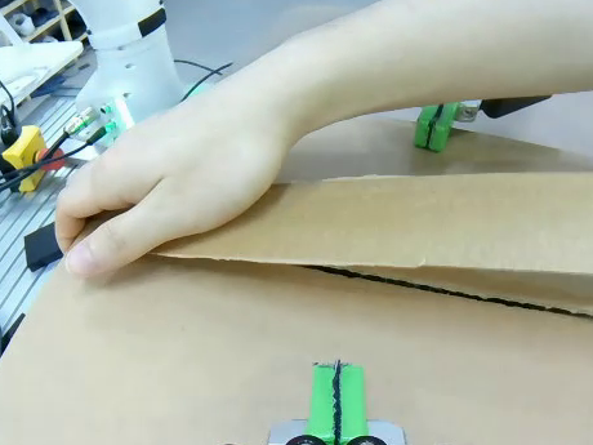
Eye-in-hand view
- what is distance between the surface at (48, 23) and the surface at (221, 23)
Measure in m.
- 1.112 m
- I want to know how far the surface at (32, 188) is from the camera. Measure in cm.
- 66.0 cm
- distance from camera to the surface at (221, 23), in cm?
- 281.8 cm
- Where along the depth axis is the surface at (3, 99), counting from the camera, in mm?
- 770 mm
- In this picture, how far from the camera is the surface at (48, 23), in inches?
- 96.9 in
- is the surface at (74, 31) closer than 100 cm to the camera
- no
